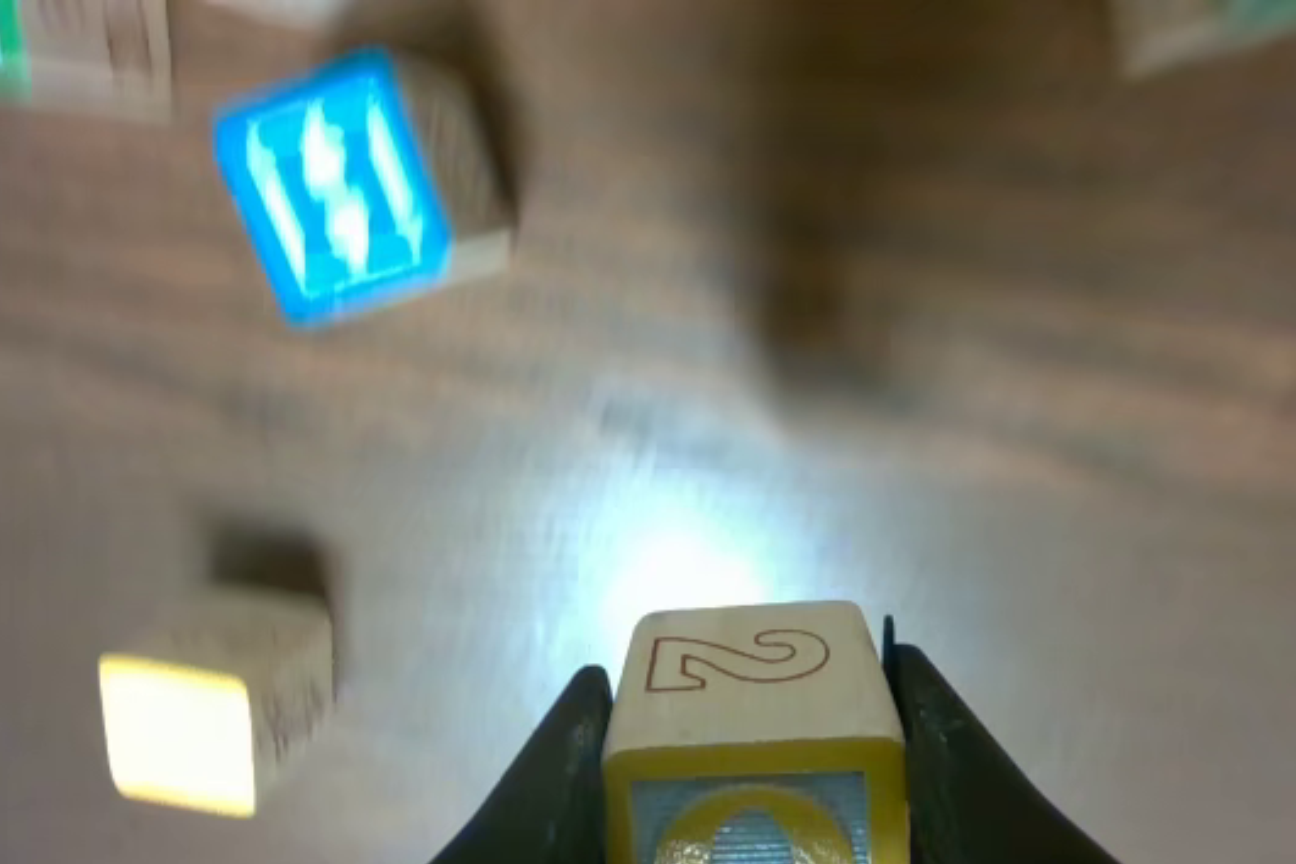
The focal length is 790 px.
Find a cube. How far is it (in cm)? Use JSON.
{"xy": [357, 169], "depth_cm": 11.8}
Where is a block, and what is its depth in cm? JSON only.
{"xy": [752, 740], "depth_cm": 7.4}
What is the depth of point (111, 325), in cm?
16.2
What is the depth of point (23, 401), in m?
0.169
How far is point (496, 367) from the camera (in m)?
0.157
